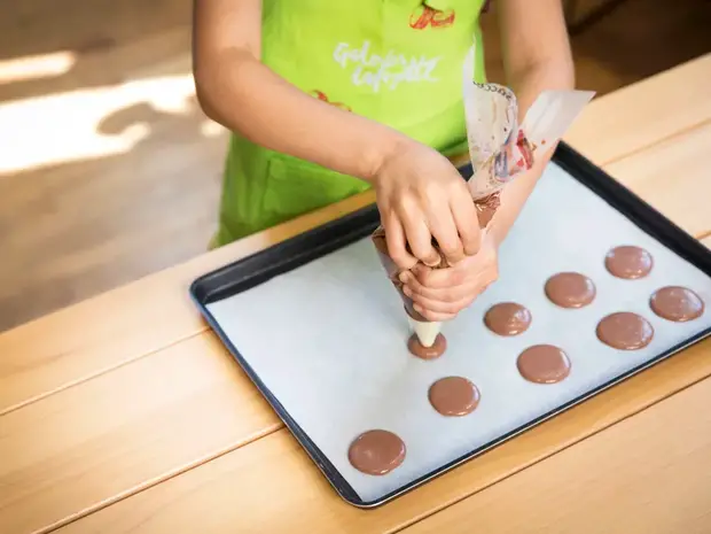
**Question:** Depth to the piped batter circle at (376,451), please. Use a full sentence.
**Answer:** The photo places the piped batter circle at (376,451) at a depth of 1.19 meters.

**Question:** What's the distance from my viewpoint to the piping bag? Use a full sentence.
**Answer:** Along the camera's viewing axis, the piping bag is 1.11 meters out.

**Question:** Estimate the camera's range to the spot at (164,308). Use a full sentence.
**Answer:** The distance from the camera to the spot at (164,308) comes out to 1.33 meters.

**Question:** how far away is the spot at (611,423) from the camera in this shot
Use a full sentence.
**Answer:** Measured from the camera, the spot at (611,423) is 1.21 meters away.

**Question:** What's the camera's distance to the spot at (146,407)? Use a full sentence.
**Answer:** From the viewpoint of this photo, the spot at (146,407) is 1.24 meters away.

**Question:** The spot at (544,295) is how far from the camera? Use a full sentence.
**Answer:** From where the picture was taken, the spot at (544,295) is about 1.33 meters away.

